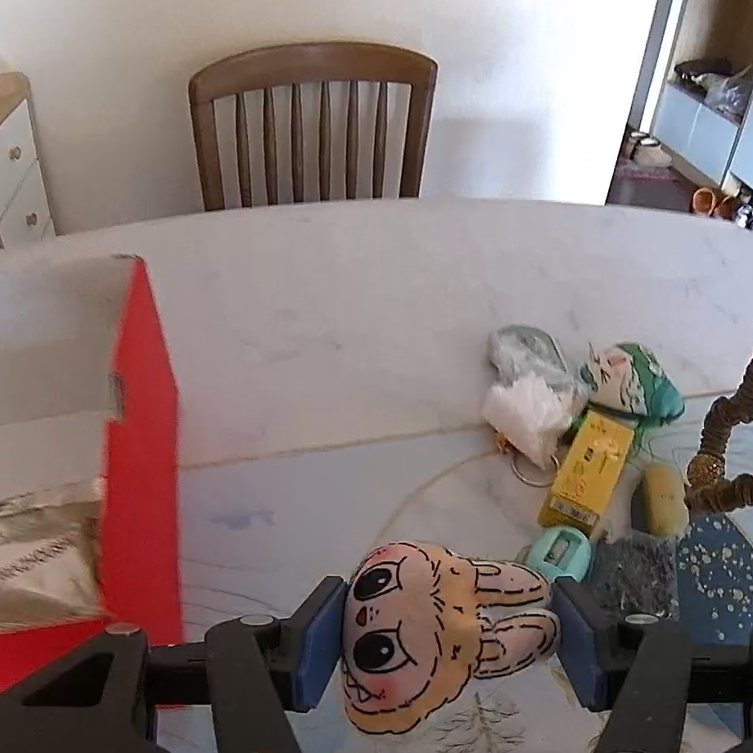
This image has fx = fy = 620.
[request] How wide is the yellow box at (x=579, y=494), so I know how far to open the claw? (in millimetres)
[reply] 32mm.
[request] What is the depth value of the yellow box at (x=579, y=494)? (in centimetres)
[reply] 32.0cm.
